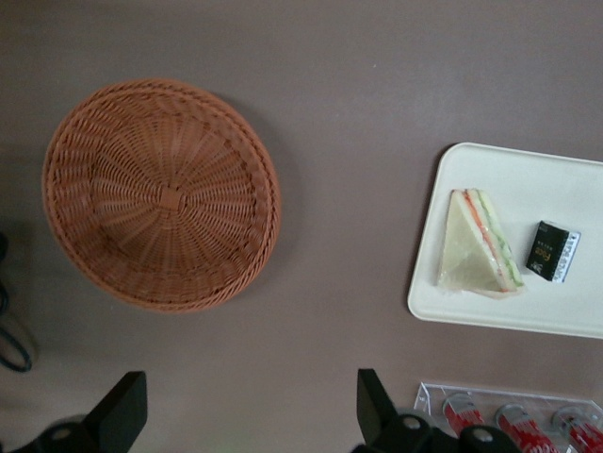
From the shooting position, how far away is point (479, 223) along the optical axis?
521mm

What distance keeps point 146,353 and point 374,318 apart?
360mm

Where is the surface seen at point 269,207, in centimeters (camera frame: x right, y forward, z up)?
(-4.2, 45.2, 3.0)

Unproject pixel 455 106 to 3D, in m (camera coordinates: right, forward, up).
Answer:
(0.199, 0.478, 0.164)

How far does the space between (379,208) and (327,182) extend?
82mm

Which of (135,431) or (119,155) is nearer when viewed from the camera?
(135,431)

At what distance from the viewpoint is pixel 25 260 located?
523 millimetres

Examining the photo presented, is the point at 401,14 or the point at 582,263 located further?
the point at 582,263

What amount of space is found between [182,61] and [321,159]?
21.4 cm

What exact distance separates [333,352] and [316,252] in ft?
0.560

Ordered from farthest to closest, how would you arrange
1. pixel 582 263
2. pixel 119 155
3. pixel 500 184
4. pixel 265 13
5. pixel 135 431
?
1. pixel 582 263
2. pixel 500 184
3. pixel 119 155
4. pixel 265 13
5. pixel 135 431

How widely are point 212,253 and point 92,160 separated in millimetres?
194

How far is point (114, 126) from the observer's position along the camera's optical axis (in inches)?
17.94

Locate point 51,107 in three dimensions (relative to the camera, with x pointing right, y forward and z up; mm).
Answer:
(-324, 466, 159)

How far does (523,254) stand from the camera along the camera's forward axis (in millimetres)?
539

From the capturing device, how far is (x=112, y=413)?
11.3 cm

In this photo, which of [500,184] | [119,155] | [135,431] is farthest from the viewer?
[500,184]

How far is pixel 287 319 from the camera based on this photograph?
0.559m

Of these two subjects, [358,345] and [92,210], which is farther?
[358,345]

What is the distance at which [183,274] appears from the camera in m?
0.516

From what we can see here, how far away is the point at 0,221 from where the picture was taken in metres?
0.506

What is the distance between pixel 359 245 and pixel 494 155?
22.1cm

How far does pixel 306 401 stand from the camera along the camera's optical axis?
1.981 feet
